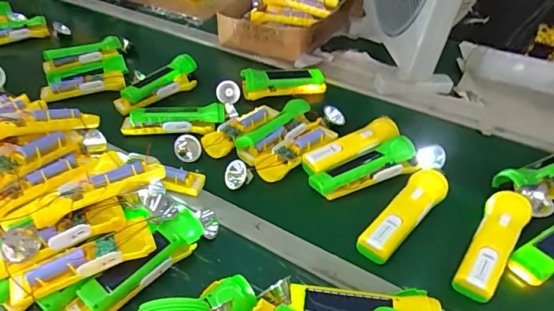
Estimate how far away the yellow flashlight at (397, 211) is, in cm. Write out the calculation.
Edge pixels: (441, 171), (363, 256)
True size: about 15.8 cm
Size in pixels = sqrt((441 - 363)^2 + (256 - 171)^2) = 115 px
Focal length: about 410 px
Depth = focal length * true size / size in pixels = 410 * 15.8 / 115 = 56.3 cm
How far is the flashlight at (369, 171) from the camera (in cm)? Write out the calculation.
Edge pixels: (315, 190), (415, 147)
True size: about 17.0 cm
Size in pixels = sqrt((415 - 315)^2 + (190 - 147)^2) = 109 px
Depth = focal length * true size / size in pixels = 410 * 17.0 / 109 = 63.9 cm
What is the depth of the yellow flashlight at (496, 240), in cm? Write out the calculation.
Edge pixels: (516, 193), (466, 296)
True size: about 15.0 cm
Size in pixels = sqrt((516 - 466)^2 + (296 - 193)^2) = 114 px
Depth = focal length * true size / size in pixels = 410 * 15.0 / 114 = 53.9 cm
